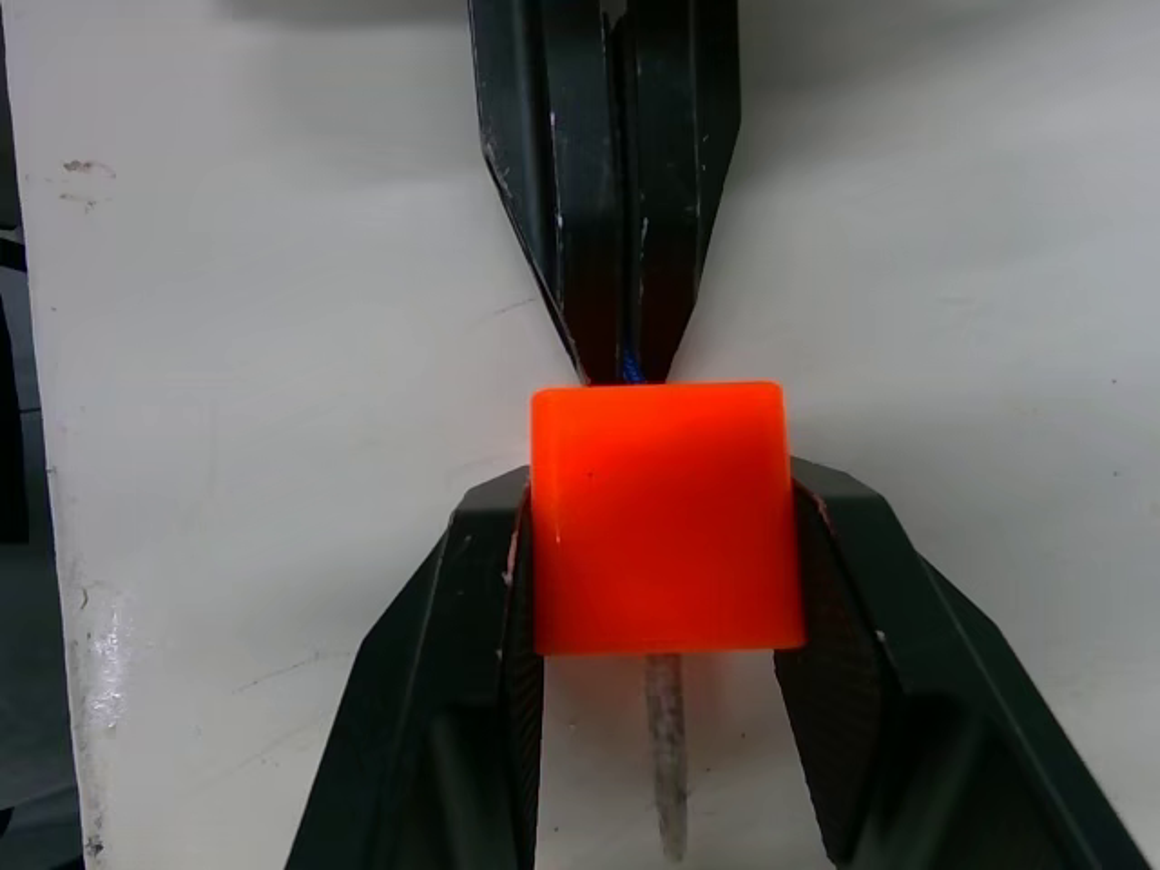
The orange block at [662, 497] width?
2.9 cm
